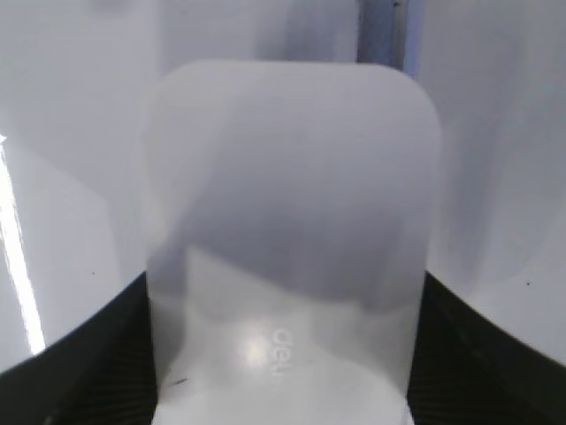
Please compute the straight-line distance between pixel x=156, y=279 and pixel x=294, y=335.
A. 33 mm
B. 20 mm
A
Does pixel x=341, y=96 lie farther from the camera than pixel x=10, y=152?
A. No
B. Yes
A
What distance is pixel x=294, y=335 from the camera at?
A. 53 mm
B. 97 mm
B
